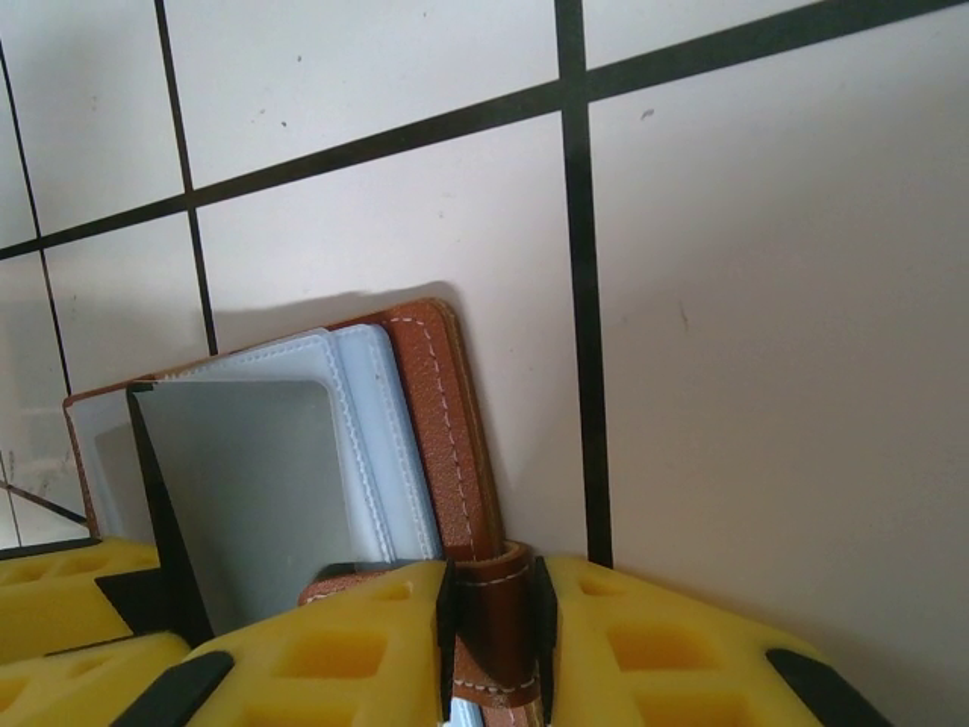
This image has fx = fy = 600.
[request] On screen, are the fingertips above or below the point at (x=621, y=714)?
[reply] above
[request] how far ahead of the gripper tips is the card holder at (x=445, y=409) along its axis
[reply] 0.014 m
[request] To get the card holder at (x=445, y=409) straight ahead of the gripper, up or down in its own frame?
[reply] up
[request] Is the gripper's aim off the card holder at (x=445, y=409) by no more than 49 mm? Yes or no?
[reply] yes
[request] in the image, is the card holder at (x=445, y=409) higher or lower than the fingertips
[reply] higher
